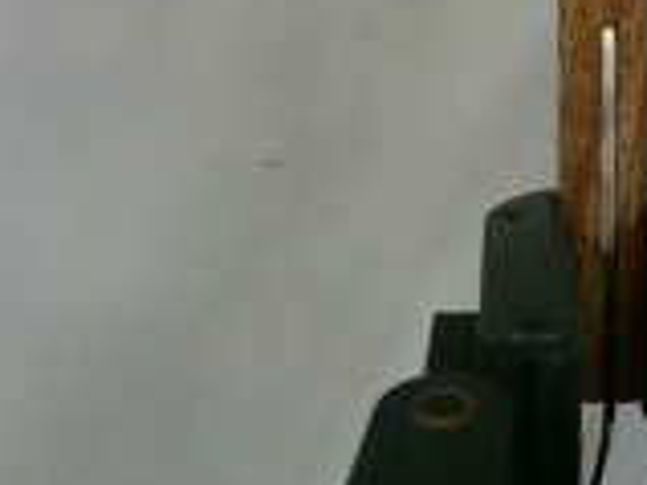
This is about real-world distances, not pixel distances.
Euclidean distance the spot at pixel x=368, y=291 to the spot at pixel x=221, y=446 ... 0.037 m
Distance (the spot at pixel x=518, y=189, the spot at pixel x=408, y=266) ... 0.025 m
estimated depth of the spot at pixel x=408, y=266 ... 0.164 m
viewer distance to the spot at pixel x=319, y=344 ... 0.164 m
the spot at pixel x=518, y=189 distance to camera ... 0.163 m
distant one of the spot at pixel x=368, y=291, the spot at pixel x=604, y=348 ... the spot at pixel x=368, y=291
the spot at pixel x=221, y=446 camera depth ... 0.164 m
